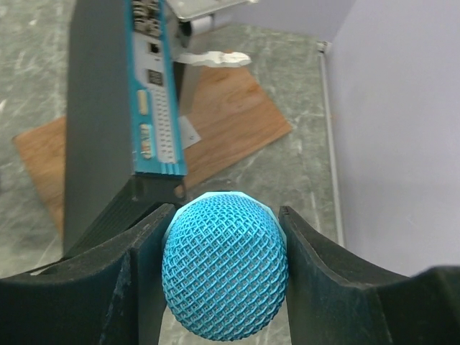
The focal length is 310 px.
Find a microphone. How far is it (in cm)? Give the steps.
Location: (225, 261)
Edges: (162, 266), (287, 266)
Span in the image = 287 − 162 = 125 px
True span ≈ 4.3 cm
Distance = focal length × true span / span in the image = 310 × 4.3 / 125 = 10.7 cm
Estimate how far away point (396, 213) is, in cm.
47.4
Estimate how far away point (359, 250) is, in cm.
55.3
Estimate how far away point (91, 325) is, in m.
0.07
